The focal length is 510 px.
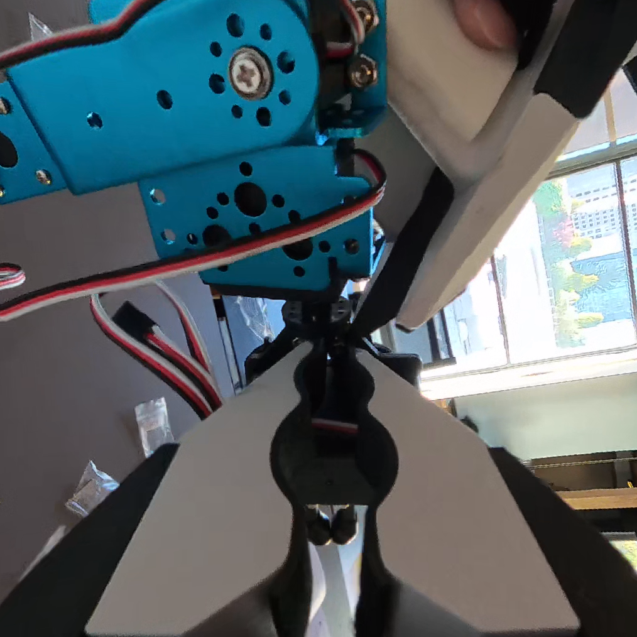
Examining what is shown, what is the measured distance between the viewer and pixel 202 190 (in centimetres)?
12.9

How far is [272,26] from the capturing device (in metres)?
0.096

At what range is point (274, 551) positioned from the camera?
71 millimetres

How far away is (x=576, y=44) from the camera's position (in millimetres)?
130

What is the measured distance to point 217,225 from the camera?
0.133 m

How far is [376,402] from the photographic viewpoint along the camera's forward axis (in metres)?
0.105

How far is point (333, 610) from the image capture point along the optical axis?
0.663 metres

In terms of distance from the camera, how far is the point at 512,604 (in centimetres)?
6.1

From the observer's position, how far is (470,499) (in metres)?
0.078
